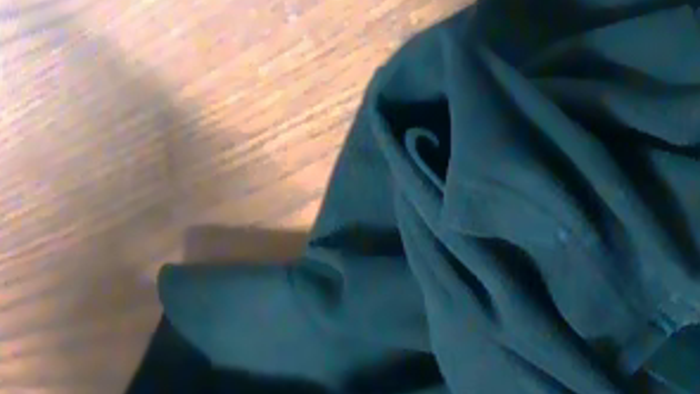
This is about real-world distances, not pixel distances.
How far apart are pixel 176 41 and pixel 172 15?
0.01m

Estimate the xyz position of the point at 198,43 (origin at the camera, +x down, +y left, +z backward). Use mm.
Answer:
(-76, 73, -401)

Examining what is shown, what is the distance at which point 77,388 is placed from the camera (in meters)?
0.42

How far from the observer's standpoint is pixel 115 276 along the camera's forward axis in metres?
0.42

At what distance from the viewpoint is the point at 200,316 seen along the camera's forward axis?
0.37 metres

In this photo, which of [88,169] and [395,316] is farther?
[88,169]

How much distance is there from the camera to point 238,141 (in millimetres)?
383

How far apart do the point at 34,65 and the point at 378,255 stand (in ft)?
0.81

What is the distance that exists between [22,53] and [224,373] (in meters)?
0.23

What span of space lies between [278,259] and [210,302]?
0.122ft

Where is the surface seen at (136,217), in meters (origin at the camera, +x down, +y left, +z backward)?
(0.011, 0.106, -0.413)

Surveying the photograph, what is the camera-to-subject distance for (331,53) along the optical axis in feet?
1.18

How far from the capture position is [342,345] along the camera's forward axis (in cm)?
34.2

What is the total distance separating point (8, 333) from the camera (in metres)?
0.45

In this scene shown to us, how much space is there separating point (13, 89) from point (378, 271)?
10.31 inches

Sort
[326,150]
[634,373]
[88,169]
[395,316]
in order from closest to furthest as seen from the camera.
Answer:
1. [634,373]
2. [395,316]
3. [326,150]
4. [88,169]

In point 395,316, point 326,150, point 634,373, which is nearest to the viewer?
point 634,373

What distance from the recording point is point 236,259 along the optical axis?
37.7 cm

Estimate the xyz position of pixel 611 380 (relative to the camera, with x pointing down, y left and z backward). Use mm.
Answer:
(64, -91, -258)

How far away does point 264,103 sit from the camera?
377 millimetres

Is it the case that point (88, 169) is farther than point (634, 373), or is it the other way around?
point (88, 169)
